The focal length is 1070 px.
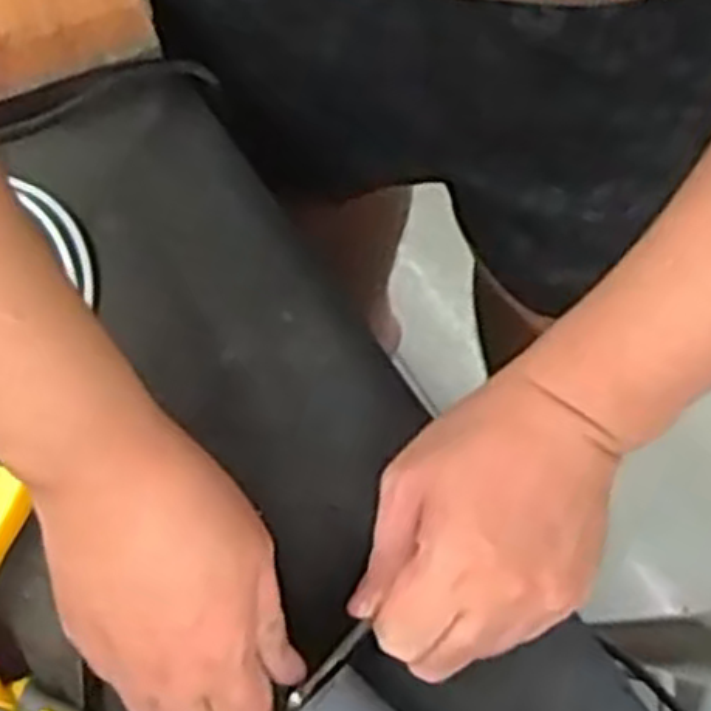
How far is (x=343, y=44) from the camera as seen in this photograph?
0.589 metres

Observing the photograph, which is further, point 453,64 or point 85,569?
point 453,64

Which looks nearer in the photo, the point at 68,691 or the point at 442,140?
the point at 68,691

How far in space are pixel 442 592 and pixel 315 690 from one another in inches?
2.91

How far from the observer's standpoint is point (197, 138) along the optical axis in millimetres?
582

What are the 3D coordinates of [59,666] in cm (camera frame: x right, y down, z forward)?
(-14.0, 14.8, 48.9)

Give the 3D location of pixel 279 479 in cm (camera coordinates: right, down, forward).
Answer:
(-3.8, 6.1, 52.4)

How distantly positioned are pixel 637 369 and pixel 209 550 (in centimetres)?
18.1

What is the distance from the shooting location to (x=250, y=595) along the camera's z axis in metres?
0.428

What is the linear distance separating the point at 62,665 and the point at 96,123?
28.4 centimetres

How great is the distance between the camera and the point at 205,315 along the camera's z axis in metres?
0.554

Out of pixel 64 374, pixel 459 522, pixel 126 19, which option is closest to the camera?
pixel 64 374

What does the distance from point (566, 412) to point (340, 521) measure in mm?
133

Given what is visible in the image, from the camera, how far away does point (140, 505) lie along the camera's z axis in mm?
405

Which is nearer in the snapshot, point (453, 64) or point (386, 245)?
point (453, 64)

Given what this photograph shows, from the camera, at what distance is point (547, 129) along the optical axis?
61.7 cm

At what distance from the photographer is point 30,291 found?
1.227ft

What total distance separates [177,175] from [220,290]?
69 mm

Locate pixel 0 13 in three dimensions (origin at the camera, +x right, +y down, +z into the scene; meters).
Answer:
(-0.188, -0.181, 0.564)

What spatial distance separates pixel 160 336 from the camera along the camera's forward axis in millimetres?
548

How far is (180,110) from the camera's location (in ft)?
1.919

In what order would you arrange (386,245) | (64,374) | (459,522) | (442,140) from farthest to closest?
1. (386,245)
2. (442,140)
3. (459,522)
4. (64,374)

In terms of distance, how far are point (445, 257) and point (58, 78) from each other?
2.858ft
